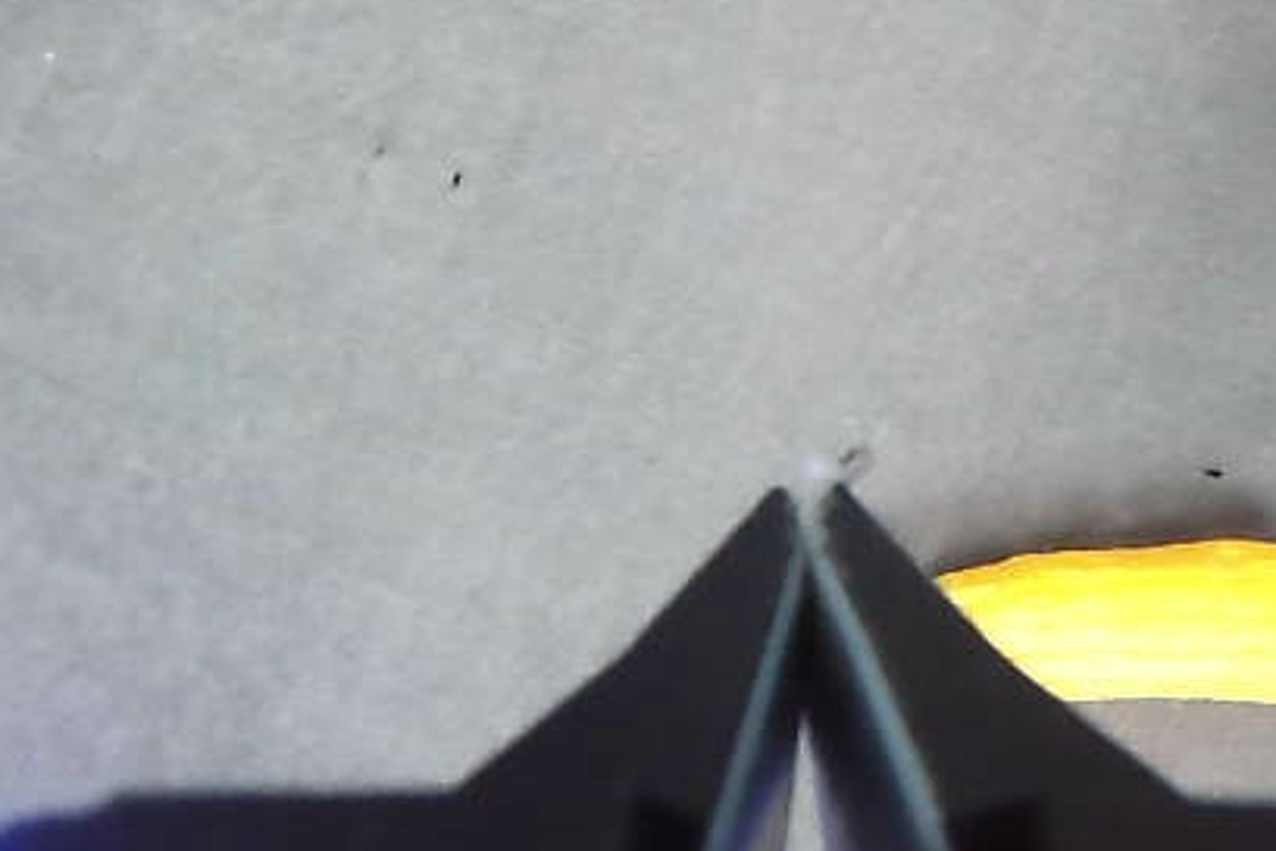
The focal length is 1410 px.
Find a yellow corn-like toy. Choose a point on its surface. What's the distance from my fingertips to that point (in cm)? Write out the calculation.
Where the fingertips would meet: at (812, 521), depth ~ 13.4 cm
Yellow corn-like toy: at (1208, 621), depth ~ 38.6 cm
Ahead = object depth - fingertip depth = 38.6 - 13.4 = 25.2 cm
Right of the fingertips ~ 10.8 cm
Down from the fingertips ~ 7.6 cm
Total distance = sqrt(ahead**2 + right**2 + down**2) = sqrt(25.2**2 + 10.8**2 + 7.6**2) = 28.5 cm
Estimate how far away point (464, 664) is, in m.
0.401
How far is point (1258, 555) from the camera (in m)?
0.397
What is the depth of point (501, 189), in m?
0.429
